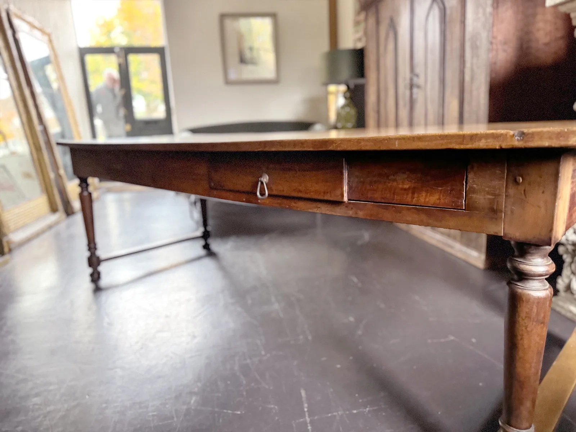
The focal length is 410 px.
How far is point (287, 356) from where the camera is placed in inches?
57.3

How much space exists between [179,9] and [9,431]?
18.1 ft

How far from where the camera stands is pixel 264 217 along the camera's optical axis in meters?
3.70

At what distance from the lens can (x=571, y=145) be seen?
53cm

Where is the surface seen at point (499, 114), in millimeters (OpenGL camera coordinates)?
(1090, 525, -2107)

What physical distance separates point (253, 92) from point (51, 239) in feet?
11.4

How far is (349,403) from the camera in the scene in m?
1.19

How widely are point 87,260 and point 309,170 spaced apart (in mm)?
2104

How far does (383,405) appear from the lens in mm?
1178

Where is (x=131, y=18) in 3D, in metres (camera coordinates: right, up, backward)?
(-2.36, 2.99, -6.16)

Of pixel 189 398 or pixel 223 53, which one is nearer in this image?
pixel 189 398

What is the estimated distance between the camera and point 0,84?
347cm

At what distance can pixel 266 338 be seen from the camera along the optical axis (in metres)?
1.59

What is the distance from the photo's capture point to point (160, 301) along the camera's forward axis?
6.54ft

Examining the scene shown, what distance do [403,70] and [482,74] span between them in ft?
2.78

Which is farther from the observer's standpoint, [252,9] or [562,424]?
[252,9]

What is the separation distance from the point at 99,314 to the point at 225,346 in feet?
2.38

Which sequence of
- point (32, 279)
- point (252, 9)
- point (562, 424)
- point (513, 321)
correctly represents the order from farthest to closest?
1. point (252, 9)
2. point (32, 279)
3. point (562, 424)
4. point (513, 321)

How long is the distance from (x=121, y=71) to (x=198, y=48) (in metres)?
1.41

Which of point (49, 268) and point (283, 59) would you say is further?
point (283, 59)

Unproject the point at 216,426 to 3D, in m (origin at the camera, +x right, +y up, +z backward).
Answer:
(-0.20, -0.58, -1.12)

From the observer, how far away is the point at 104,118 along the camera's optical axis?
6266 mm

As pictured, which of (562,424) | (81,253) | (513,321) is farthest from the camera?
(81,253)
